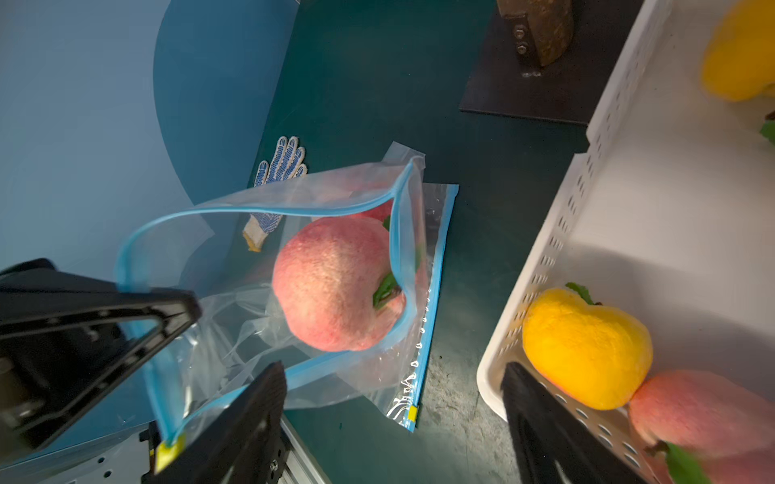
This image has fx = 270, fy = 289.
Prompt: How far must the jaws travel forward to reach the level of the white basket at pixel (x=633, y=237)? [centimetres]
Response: 13.2 centimetres in the pointing direction.

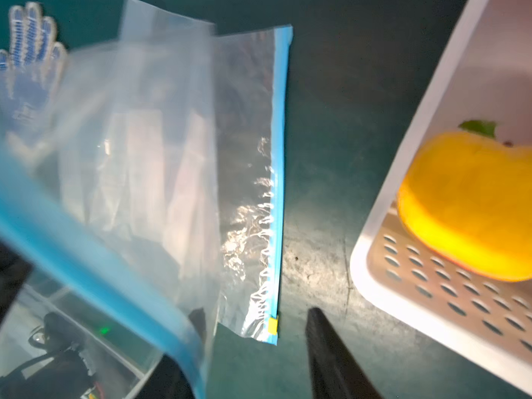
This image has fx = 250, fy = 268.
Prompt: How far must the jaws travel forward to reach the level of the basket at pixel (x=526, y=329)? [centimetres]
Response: 1.9 centimetres in the pointing direction.

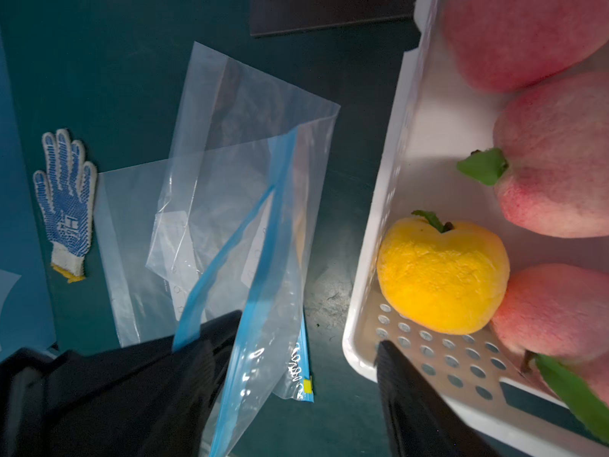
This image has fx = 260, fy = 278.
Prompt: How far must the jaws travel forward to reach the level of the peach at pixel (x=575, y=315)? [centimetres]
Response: 3.6 centimetres in the pointing direction.

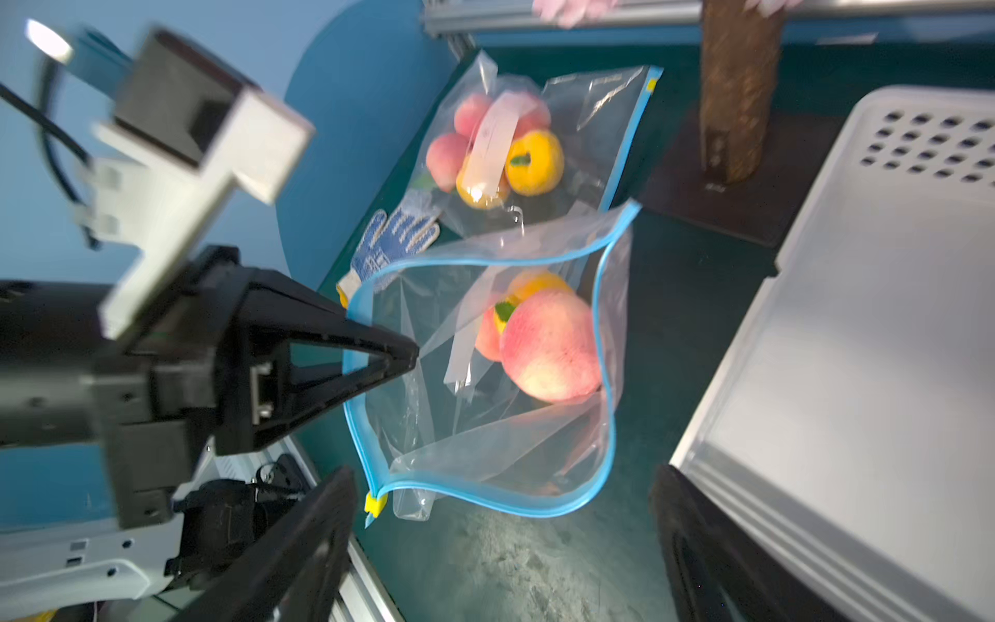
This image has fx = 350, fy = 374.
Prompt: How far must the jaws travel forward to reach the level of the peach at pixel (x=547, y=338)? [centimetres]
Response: 15.1 centimetres in the pointing direction.

